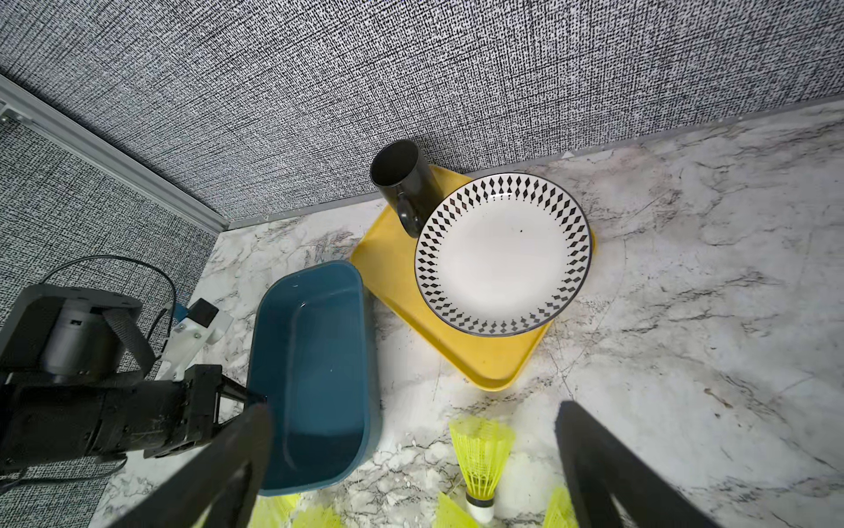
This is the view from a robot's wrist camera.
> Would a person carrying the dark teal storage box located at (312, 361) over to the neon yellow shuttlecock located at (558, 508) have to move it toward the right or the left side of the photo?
Right
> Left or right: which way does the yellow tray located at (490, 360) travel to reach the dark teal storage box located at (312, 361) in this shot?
Left
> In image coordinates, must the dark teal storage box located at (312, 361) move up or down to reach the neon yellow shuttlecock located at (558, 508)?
Down
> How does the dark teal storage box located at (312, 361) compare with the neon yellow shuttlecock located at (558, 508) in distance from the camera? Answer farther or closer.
Farther
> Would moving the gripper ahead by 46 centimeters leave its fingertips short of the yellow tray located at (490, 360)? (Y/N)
N
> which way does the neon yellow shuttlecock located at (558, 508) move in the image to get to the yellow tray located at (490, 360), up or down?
Up
